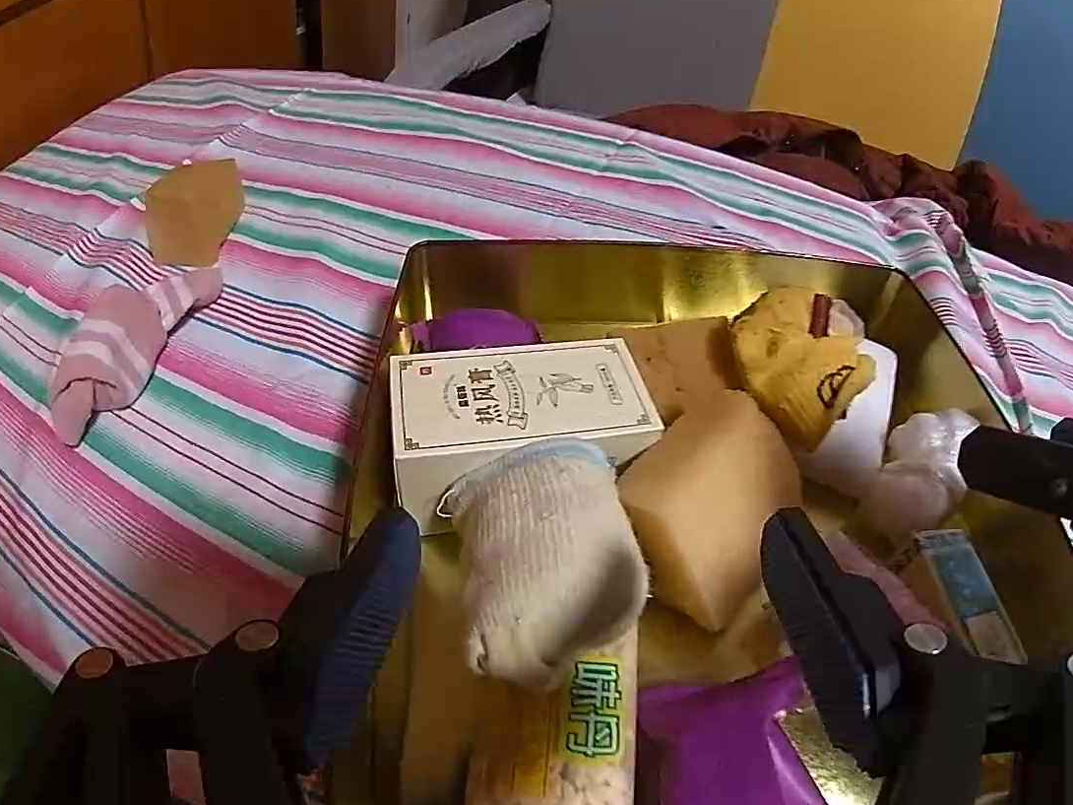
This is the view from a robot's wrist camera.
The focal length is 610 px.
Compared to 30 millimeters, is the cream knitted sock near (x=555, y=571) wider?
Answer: yes
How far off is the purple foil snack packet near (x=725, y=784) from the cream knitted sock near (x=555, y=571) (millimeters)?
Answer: 81 millimeters
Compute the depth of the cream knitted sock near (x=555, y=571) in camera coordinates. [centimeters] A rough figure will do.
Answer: 15 centimeters
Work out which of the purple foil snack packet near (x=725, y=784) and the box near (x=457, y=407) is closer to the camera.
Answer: the purple foil snack packet
